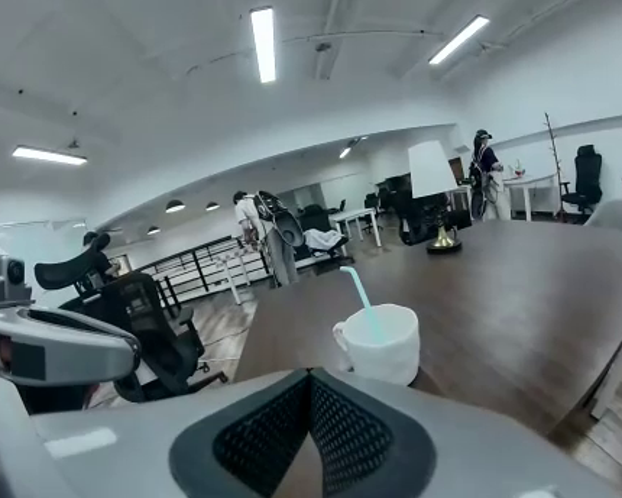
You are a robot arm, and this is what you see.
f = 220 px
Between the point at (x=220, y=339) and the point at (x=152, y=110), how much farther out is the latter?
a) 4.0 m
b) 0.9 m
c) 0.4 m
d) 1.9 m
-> b
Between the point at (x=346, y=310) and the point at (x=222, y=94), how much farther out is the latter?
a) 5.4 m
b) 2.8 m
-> b
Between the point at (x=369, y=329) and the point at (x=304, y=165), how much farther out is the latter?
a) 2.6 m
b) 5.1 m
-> b
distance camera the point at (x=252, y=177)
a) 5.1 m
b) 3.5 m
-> a
